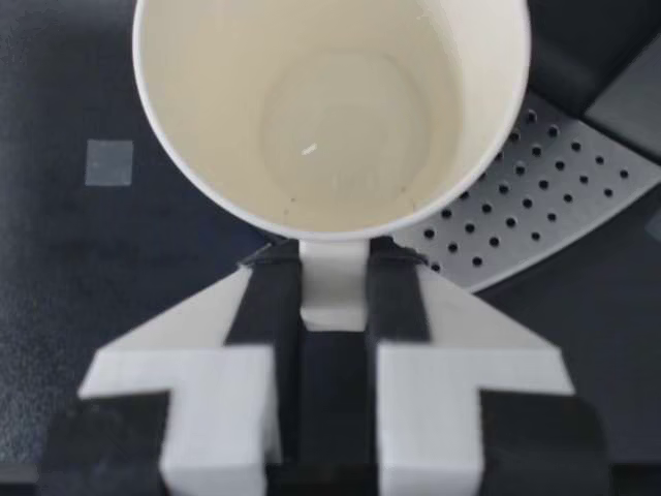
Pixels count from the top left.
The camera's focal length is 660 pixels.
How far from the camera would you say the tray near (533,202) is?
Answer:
22.7 centimetres
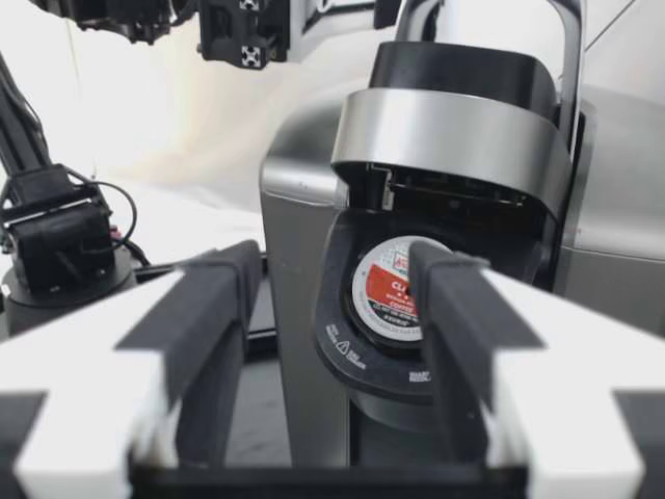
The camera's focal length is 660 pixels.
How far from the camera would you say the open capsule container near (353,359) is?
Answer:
29.1 centimetres
